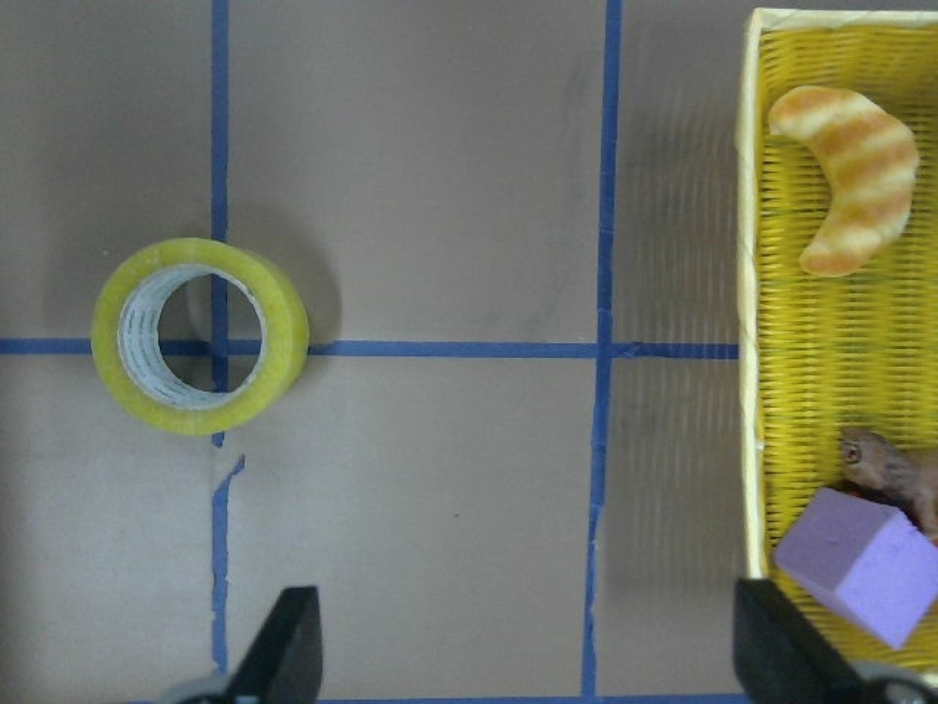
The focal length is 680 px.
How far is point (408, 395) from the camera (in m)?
0.43
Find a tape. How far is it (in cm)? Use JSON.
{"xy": [135, 373], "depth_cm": 38.0}
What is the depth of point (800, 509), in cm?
43.5
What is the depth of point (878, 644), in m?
0.41
